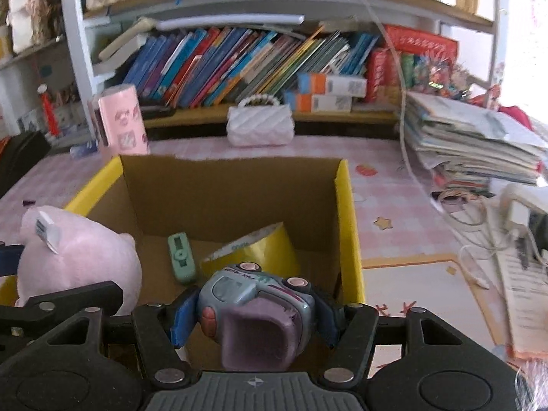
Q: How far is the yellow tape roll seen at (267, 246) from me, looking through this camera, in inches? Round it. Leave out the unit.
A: 9
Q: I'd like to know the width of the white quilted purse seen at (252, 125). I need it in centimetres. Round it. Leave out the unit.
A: 12
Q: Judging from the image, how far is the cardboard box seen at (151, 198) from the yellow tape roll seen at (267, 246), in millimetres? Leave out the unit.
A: 167
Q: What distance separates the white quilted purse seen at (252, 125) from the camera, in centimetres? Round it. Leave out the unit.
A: 51
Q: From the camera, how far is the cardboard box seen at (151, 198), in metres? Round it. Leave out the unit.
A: 0.32
